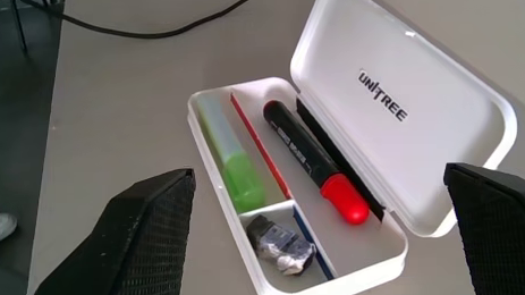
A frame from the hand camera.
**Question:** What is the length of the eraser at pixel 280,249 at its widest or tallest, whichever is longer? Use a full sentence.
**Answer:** Measured end to end, the eraser at pixel 280,249 is approximately 4.3 centimeters.

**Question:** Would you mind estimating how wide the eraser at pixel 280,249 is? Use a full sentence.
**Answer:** To grasp the eraser at pixel 280,249, the gripper must open about 2.2 centimeters.

